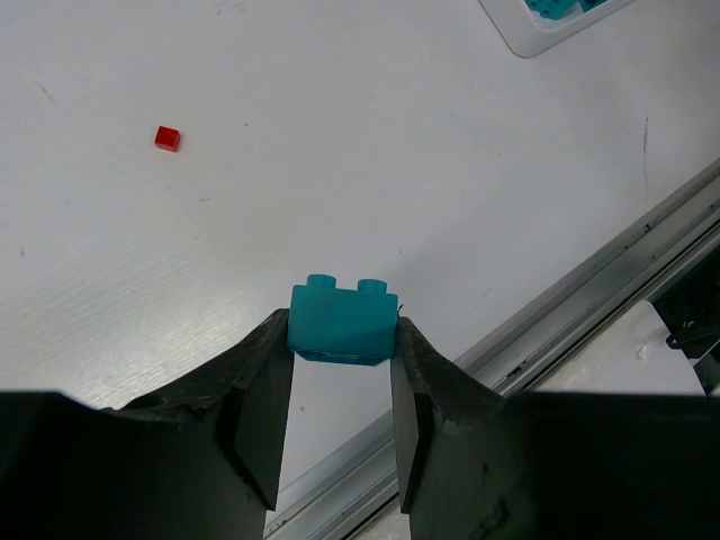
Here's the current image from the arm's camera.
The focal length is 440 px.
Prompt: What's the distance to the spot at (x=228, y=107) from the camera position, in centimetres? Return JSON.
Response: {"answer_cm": 39}

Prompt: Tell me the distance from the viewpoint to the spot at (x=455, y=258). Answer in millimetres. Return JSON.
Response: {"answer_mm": 416}

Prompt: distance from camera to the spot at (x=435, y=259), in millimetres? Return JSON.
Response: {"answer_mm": 411}

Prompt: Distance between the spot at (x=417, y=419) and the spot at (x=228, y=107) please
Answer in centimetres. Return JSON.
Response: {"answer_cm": 38}

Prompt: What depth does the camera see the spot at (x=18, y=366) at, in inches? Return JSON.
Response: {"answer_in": 13}

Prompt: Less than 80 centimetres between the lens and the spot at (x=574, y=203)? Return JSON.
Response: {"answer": true}

